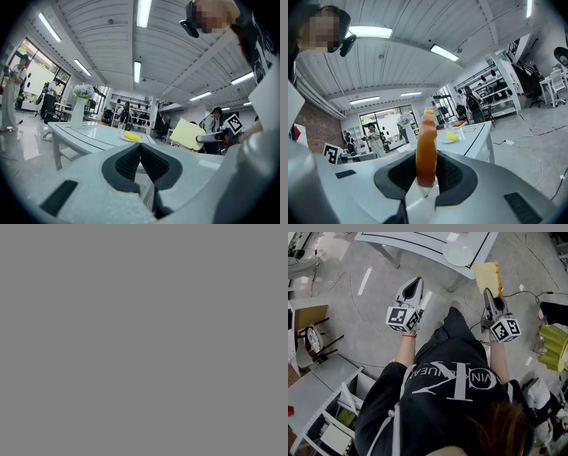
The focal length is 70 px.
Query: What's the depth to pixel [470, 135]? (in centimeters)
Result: 45
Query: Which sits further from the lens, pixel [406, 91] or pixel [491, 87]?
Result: pixel [406, 91]
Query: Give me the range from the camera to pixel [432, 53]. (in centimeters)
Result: 182
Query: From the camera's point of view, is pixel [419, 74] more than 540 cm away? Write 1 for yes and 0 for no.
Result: 0
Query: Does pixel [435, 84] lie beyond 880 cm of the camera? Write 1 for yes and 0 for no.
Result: 0
